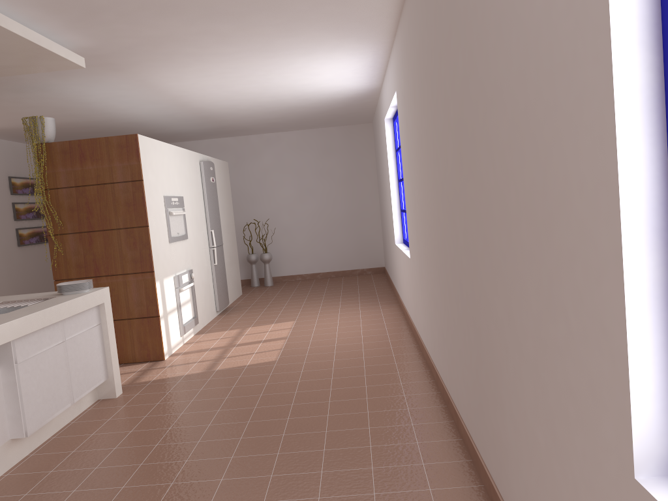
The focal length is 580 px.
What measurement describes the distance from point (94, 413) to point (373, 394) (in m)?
1.87

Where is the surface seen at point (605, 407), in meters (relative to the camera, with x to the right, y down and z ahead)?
(0.53, 0.31, 1.13)

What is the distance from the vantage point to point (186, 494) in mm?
2627

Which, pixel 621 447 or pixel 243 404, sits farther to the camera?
pixel 243 404

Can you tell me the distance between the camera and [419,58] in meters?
3.28

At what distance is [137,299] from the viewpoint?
5102 mm

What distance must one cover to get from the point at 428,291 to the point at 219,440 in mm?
1628

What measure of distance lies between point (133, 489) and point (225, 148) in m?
7.55

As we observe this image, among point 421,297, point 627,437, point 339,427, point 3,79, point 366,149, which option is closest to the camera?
point 627,437

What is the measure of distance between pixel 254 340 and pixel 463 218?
357 cm

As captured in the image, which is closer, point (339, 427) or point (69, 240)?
point (339, 427)

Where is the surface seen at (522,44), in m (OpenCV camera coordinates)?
(0.47, -0.51, 1.44)

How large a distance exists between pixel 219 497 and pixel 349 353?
233 cm

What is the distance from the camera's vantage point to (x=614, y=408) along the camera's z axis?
1093mm

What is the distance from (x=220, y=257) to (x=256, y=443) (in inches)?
174

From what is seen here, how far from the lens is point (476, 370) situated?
2440mm

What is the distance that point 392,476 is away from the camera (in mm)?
2610

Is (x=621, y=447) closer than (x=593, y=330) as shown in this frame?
Yes

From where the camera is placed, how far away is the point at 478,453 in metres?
2.54

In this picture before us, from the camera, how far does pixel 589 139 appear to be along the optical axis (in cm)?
110

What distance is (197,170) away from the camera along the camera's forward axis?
6.88 meters

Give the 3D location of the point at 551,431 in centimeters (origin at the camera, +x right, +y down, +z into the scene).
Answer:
(56, 47, 149)

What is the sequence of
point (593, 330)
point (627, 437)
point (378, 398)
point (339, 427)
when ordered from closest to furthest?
point (627, 437) → point (593, 330) → point (339, 427) → point (378, 398)
